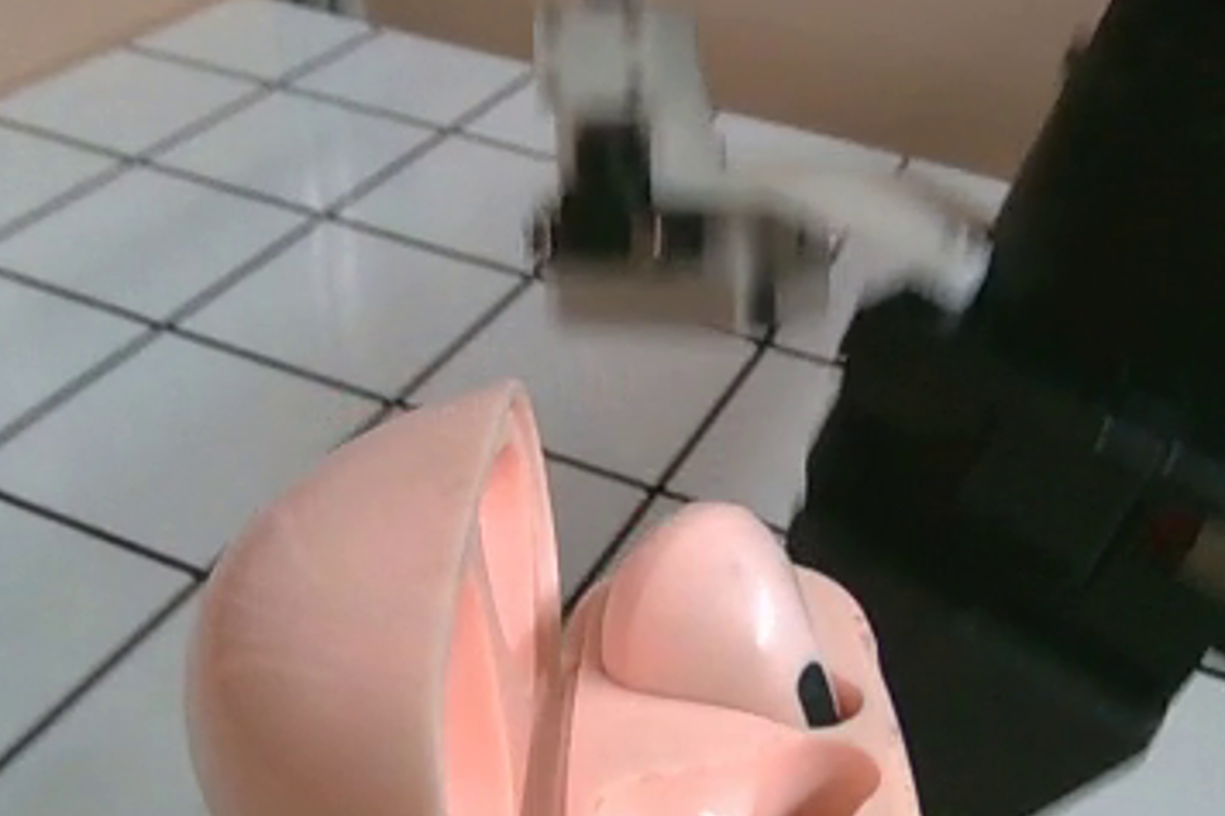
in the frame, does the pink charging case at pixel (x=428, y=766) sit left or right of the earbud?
left
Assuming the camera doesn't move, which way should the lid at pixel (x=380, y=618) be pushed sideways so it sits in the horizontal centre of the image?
right
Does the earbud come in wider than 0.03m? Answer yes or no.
No.
